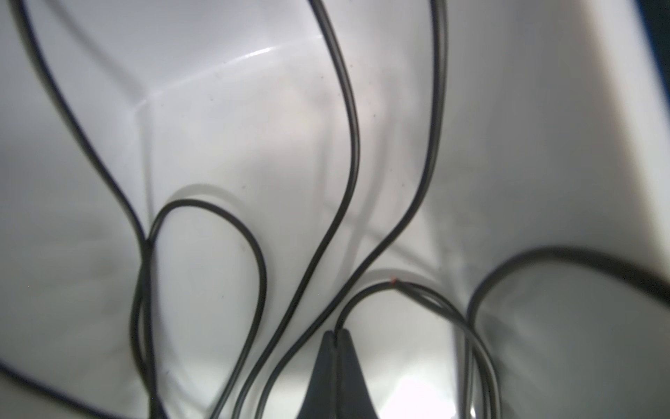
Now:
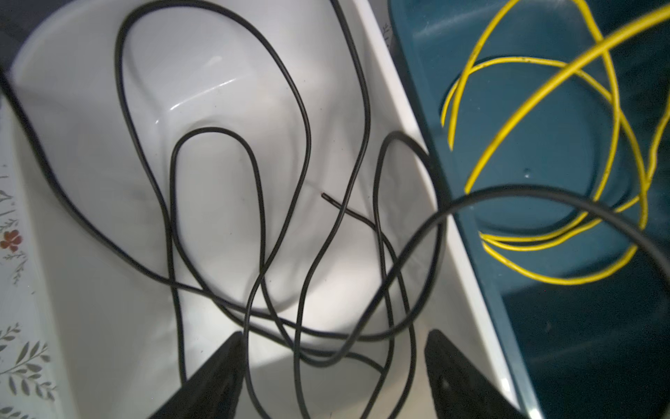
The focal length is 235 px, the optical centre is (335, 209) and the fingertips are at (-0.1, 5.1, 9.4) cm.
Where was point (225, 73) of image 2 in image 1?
[238, 45]
